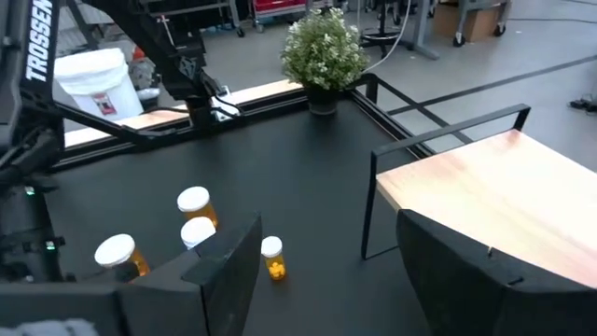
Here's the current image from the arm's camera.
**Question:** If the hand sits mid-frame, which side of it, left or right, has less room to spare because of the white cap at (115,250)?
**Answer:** left

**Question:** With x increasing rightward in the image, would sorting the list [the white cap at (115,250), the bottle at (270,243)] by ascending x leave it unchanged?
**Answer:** yes

